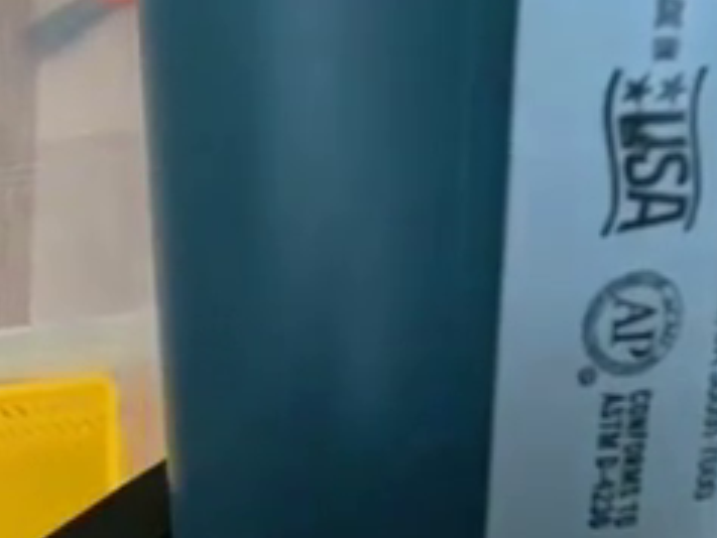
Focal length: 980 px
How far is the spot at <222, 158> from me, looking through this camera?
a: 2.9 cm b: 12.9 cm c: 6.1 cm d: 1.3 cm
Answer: c
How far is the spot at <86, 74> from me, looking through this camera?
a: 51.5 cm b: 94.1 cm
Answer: a
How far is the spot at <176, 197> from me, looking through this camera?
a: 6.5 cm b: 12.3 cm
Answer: a
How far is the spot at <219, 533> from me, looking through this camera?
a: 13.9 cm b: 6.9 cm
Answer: b
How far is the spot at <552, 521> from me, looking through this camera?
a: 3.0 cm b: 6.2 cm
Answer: b
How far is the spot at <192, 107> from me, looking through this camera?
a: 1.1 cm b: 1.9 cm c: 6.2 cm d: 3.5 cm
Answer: c
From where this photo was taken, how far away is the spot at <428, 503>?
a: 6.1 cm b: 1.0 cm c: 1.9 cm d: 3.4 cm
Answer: a
